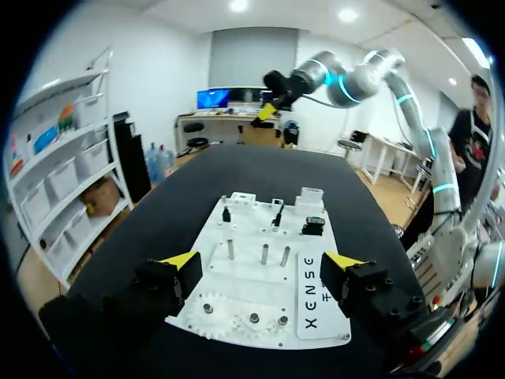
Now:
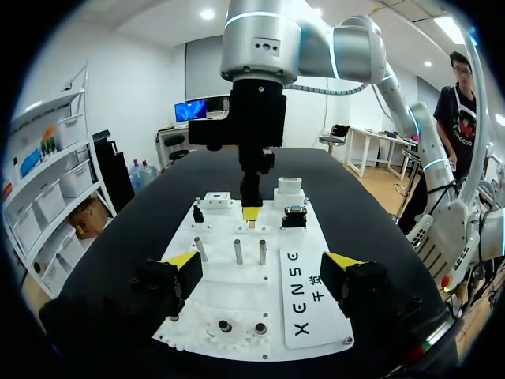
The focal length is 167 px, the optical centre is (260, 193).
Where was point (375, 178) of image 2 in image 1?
[387, 187]
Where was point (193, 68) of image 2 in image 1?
[219, 57]
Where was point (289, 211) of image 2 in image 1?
[309, 220]
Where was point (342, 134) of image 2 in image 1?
[360, 140]
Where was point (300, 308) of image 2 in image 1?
[311, 306]
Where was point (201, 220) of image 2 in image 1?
[228, 220]
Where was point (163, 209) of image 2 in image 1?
[189, 203]
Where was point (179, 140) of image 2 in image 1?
[198, 127]
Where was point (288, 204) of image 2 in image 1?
[309, 213]
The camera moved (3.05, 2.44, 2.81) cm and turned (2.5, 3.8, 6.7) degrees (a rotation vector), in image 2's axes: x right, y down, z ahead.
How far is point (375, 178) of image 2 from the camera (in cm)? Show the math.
Match in image 1: (387, 187)
Lens distortion: too large to triangulate
Depth by eye ≈ 248.9 cm
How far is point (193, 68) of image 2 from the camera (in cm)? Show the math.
Match in image 1: (219, 57)
Lens distortion: too large to triangulate
Depth by eye ≈ 247.6 cm
